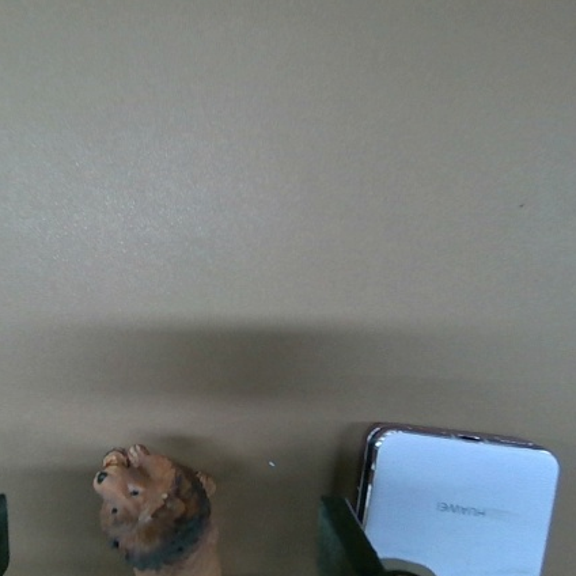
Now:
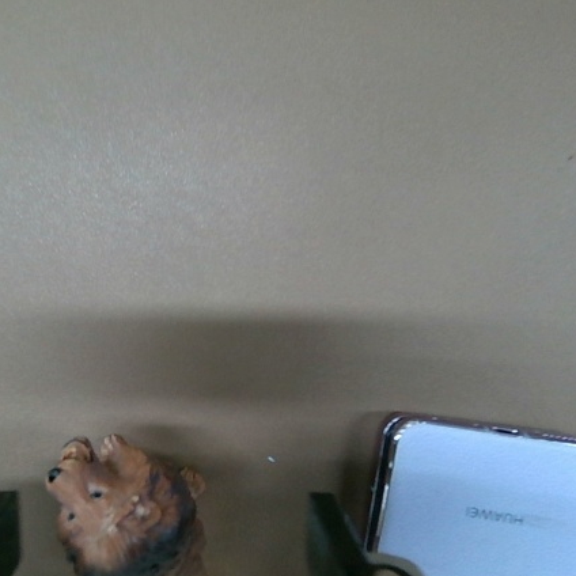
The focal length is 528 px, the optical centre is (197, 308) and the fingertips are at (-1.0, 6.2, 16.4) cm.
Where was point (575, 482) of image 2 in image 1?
[528, 481]
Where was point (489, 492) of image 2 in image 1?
[456, 490]
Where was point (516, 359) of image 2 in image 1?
[479, 376]
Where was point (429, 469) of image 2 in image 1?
[406, 471]
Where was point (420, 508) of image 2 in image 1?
[398, 504]
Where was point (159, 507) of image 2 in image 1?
[184, 502]
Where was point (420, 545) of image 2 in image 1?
[399, 535]
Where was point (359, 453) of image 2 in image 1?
[346, 457]
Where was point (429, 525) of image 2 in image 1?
[406, 518]
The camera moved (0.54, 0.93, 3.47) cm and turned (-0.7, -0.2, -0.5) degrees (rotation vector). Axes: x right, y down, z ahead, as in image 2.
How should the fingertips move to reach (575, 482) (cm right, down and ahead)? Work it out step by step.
In image 1: (528, 481)
Lens distortion: small
With the camera's turn undone = (528, 481) rotated by (0.7, 0.2, 0.5) degrees = (528, 477)
Disparity in x = 528 - 575 = -47 px
Pixels from centre = 528 - 197 = 331 px
Depth = (focal length · move right - pixels from centre · move ahead) / disparity = (528 · 0.54 - 331 · 3.47) / (-47) = (285.12 - 1148.57) / (-47) = -863.45 / (-47) = 18.4 cm
Right of the camera = (x - centre x) · depth / focal length = (575 - 197) · 18.4 / 528 = 13.2 cm
Down from the camera = (y - centre y) · depth / focal length = (482 - 308) · 18.4 / 528 = 6.1 cm
Offset = (right, down, depth) - fingertips = (13.2, 6.1, 18.4) - (-1.0, 6.2, 16.4) = (14.2, -0.1, 2.0) cm
Between the fingers? no
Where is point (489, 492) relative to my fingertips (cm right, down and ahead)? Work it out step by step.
In image 1: (456, 490)
Lens distortion: small
With the camera's turn undone = (456, 490) rotated by (0.7, 0.2, 0.5) degrees = (456, 485)
Disparity in x = 456 - 489 = -33 px
Pixels from centre = 456 - 197 = 259 px
Depth = (focal length · move right - pixels from centre · move ahead) / disparity = (528 · 0.54 - 259 · 3.47) / (-33) = (285.12 - 898.73) / (-33) = -613.61 / (-33) = 18.6 cm
Right of the camera = (x - centre x) · depth / focal length = (489 - 197) · 18.6 / 528 = 10.3 cm
Down from the camera = (y - centre y) · depth / focal length = (492 - 308) · 18.6 / 528 = 6.5 cm
Offset = (right, down, depth) - fingertips = (10.3, 6.5, 18.6) - (-1.0, 6.2, 16.4) = (11.3, 0.3, 2.2) cm
Between the fingers? no
